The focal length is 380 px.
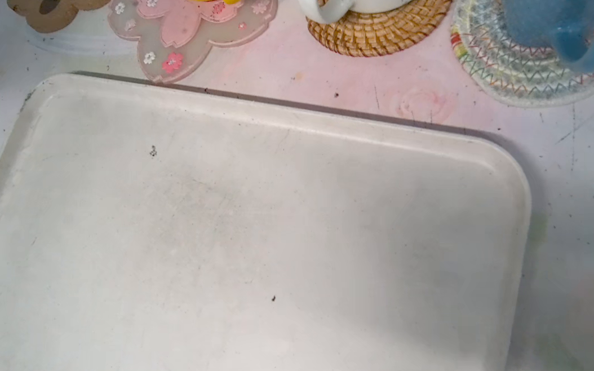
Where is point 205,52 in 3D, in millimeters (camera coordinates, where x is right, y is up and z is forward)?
(-71, 96, 312)

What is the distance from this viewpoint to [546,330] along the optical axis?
0.609 ft

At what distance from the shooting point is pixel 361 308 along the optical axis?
0.704 feet

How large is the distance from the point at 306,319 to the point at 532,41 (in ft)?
0.67

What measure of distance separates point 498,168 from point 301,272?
130 millimetres

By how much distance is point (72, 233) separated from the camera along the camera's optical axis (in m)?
0.29

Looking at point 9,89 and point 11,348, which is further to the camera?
point 9,89

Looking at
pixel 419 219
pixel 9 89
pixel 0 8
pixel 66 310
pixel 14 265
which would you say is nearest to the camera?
pixel 419 219

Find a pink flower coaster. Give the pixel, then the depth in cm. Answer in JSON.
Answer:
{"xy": [176, 34], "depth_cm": 32.6}

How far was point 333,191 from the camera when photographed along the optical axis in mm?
243

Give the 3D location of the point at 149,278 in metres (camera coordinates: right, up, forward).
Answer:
(-0.100, -0.060, 0.261)

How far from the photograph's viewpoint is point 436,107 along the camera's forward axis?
0.801 feet

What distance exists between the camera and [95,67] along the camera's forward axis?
347 mm

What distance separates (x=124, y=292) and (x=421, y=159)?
21.5 centimetres

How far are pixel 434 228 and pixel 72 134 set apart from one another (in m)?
0.29

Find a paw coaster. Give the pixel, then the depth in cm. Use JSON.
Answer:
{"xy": [52, 8], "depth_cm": 37.6}

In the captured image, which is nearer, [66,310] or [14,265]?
[66,310]

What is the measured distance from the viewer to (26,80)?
0.37 metres

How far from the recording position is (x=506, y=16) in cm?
22.8
